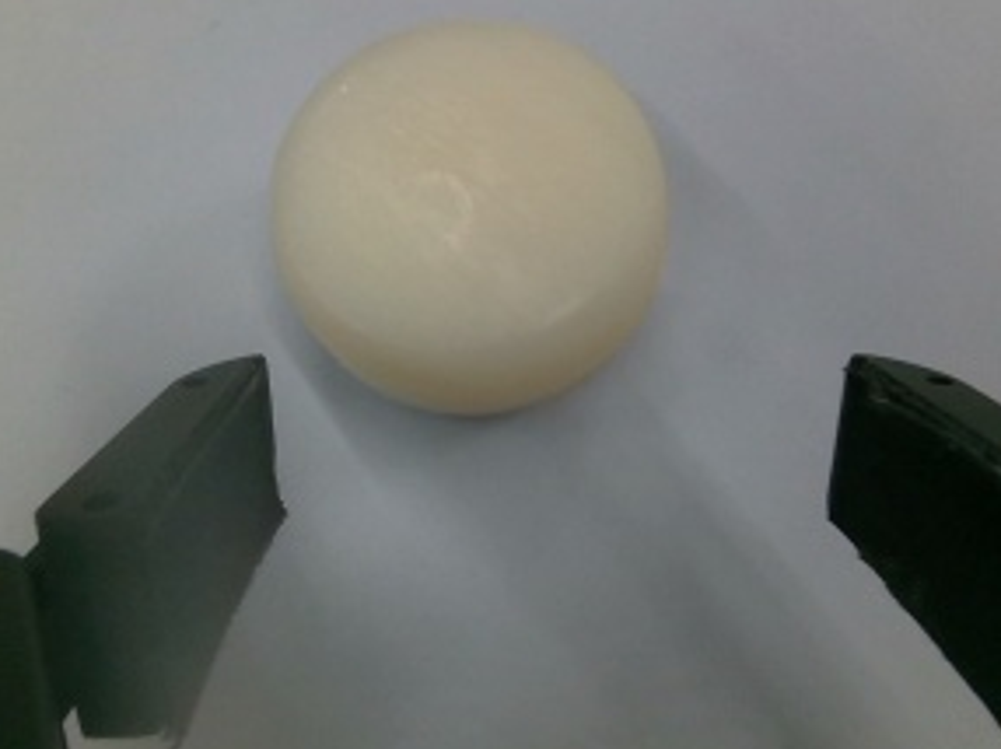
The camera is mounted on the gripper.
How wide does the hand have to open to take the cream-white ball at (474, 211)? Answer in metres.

0.065 m

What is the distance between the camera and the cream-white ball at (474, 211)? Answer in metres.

0.119 m

